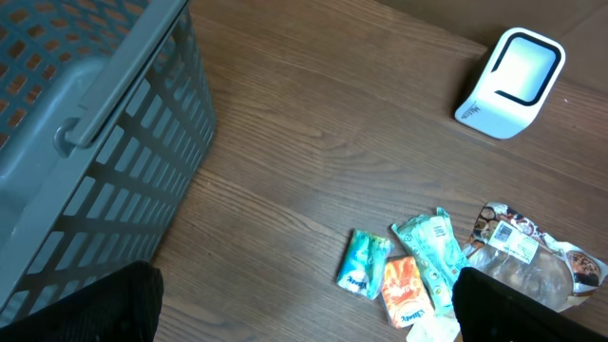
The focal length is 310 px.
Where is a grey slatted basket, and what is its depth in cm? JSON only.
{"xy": [108, 118], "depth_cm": 16.2}
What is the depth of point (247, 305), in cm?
39.4
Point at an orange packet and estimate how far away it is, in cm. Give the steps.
Location: (406, 298)
Endpoints: (384, 299), (423, 284)
Size in pixels = √((423 - 384)² + (299 - 284)²) = 42 px
Real size ≈ 5.2 cm
Distance from the camera = focal length × real size / size in pixels = 310 × 5.2 / 42 = 38.4 cm
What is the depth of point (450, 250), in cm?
40.1
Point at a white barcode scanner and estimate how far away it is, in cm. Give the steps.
Location: (499, 109)
Endpoints: (484, 67), (543, 103)
Size in pixels = √((543 - 484)² + (103 - 67)²) = 69 px
Real size ≈ 9.0 cm
Distance from the camera = focal length × real size / size in pixels = 310 × 9.0 / 69 = 40.4 cm
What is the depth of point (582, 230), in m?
0.437
